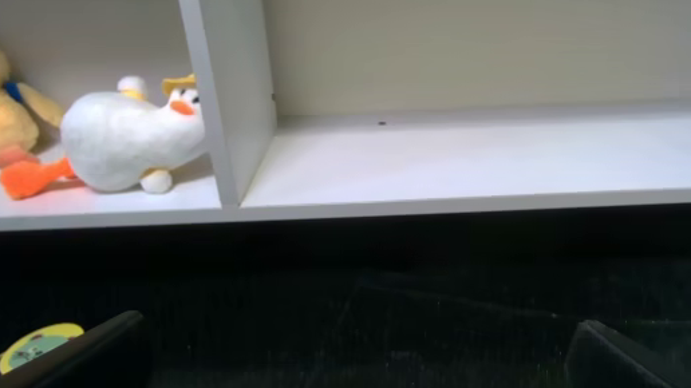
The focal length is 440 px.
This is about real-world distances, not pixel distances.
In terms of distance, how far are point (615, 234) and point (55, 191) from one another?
483 mm

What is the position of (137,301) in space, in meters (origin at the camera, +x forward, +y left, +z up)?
(0.372, 0.173, -0.090)

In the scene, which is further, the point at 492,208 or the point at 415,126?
the point at 415,126

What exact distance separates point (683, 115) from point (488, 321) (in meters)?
0.30

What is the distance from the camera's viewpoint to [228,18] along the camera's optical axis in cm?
31.2

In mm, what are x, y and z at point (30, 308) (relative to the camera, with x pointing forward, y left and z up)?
(375, 263, -96)

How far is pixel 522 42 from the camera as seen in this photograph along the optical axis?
1.391 feet

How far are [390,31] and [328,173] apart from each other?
0.17 m

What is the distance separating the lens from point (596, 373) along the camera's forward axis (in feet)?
0.28

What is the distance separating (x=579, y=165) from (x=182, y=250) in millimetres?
362

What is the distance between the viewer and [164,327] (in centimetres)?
34.3

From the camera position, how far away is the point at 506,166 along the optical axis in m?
0.34

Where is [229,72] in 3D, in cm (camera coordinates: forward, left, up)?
(31.1, 8.1, 8.6)

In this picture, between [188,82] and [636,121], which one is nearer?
[188,82]

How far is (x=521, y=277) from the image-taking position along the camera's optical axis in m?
0.36

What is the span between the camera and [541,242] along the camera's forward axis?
396mm

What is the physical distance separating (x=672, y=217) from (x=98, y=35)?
1.895 feet

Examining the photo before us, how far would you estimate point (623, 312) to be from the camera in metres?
0.32

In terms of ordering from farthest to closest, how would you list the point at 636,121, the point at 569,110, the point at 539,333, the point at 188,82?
the point at 569,110, the point at 636,121, the point at 188,82, the point at 539,333

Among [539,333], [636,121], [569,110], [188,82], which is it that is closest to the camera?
[539,333]

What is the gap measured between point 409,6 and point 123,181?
0.29 meters

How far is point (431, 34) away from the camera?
1.389 feet
